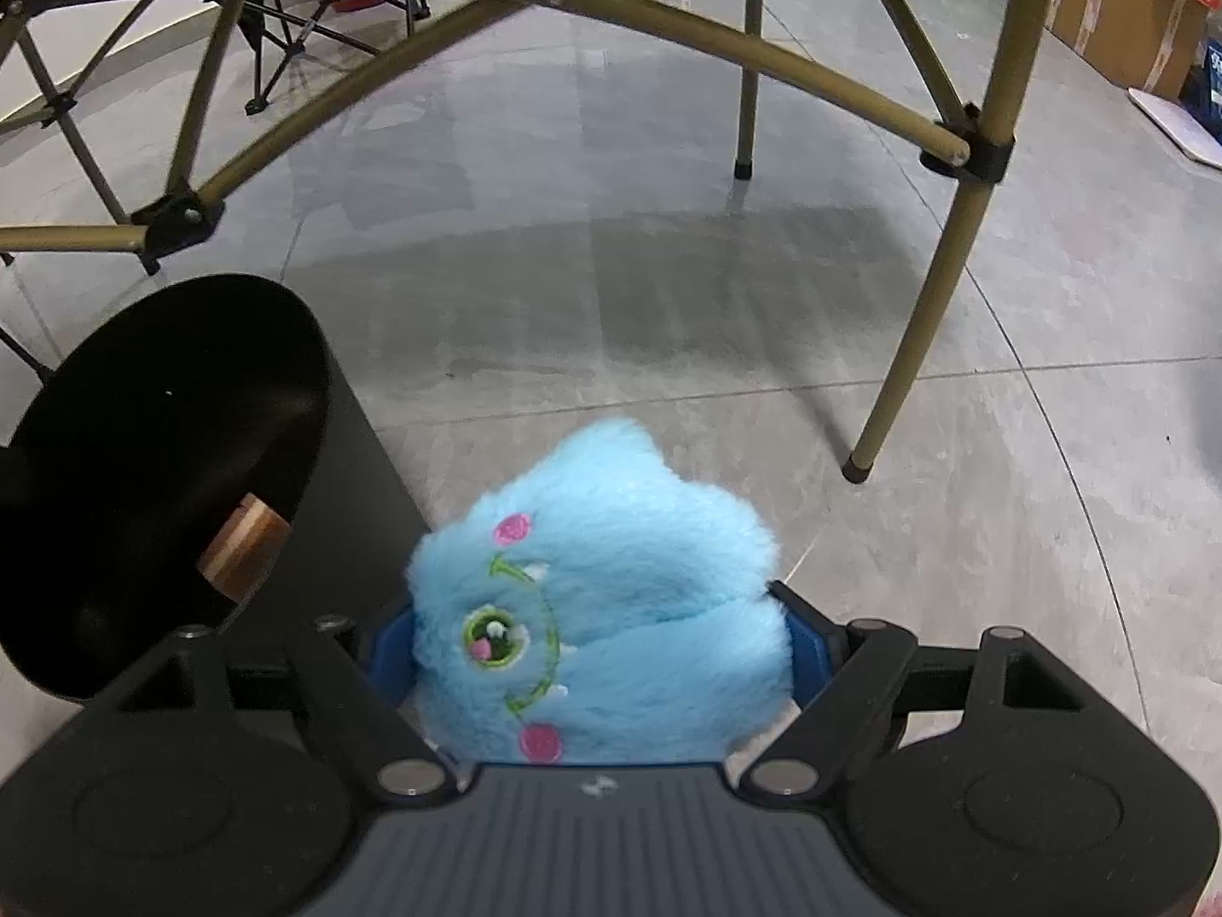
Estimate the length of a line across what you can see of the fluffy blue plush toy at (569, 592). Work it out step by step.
True size ≈ 7.0 cm
Endpoints: (410, 594), (769, 590)
Size in the image = √((769 − 410)² + (594 − 590)²) = 359 px
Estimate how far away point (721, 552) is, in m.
0.115
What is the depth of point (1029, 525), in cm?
46.2
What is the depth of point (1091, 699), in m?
0.061
